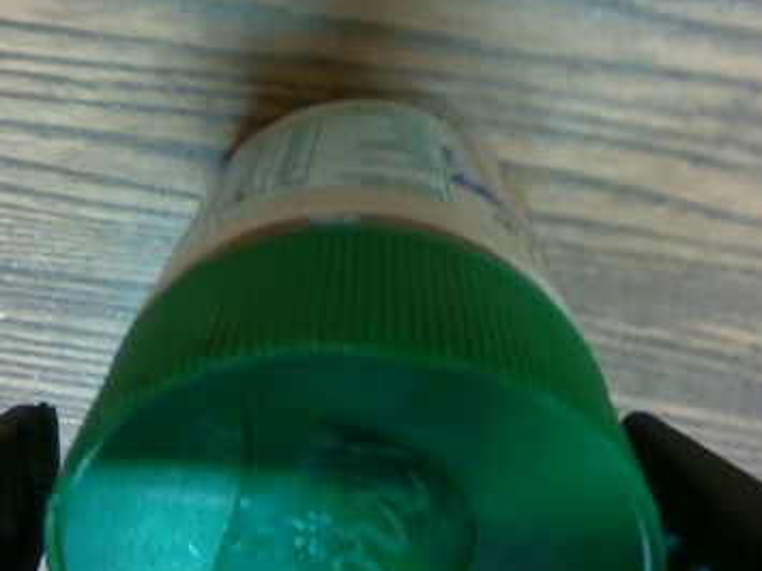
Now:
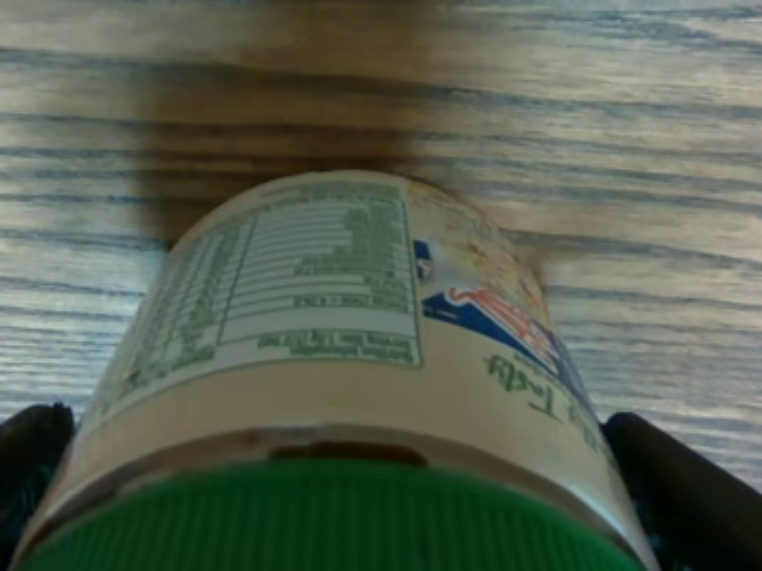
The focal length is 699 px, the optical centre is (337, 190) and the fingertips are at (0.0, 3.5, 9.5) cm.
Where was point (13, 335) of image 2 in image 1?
[78, 223]
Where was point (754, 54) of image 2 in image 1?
[686, 28]
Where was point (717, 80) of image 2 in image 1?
[657, 47]
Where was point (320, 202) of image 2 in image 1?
[369, 114]
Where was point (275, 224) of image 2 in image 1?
[337, 123]
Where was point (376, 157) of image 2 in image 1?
[391, 90]
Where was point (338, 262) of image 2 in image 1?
[388, 145]
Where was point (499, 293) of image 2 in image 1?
[497, 189]
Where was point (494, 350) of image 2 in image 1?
[498, 213]
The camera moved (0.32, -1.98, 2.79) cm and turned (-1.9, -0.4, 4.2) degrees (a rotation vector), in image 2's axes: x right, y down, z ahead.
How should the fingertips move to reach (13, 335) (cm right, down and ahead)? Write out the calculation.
In image 1: (78, 223)
Lens distortion: small
Corrected for the turn = (78, 223) rotated by (1.9, 0.4, -4.2) degrees = (86, 218)
Disparity in y = 218 − 335 = -117 px
Pixels from centre = 218 − 190 = 28 px
Depth = (focal length × move down − pixels from centre × move ahead) ÷ disparity = (699 × (-1.98) − 28 × 2.79) ÷ (-117) = (-1384.02 − 78.12) ÷ (-117) = -1462.14 ÷ (-117) = 12.5 cm
Right of the camera = (x − centre x) × depth ÷ focal length = (13 − 337) × 12.5 ÷ 699 = -5.8 cm
Down from the camera = (y − centre y) × depth ÷ focal length = (335 − 190) × 12.5 ÷ 699 = 2.6 cm
Offset = (right, down, depth) − fingertips = (-5.8, 2.6, 12.5) − (0.0, 3.5, 9.5) = (-5.8, -0.9, 3.0) cm
Between the fingers? no
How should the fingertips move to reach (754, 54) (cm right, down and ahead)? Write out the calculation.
In image 1: (686, 28)
Lens distortion: small
Corrected for the turn = (686, 28) rotated by (1.9, 0.4, -4.2) degrees = (681, -23)
Disparity in y = -23 − 54 = -77 px
Pixels from centre = -23 − 190 = -213 px
Depth = (focal length × move down − pixels from centre × move ahead) ÷ disparity = (699 × (-1.98) − (-213) × 2.79) ÷ (-77) = (-1384.02 − (-594.27)) ÷ (-77) = -789.75 ÷ (-77) = 10.3 cm
Right of the camera = (x − centre x) × depth ÷ focal length = (754 − 337) × 10.3 ÷ 699 = 6.1 cm
Down from the camera = (y − centre y) × depth ÷ focal length = (54 − 190) × 10.3 ÷ 699 = -2.0 cm
Offset = (right, down, depth) − fingertips = (6.1, -2.0, 10.3) − (0.0, 3.5, 9.5) = (6.1, -5.5, 0.8) cm
Between the fingers? no
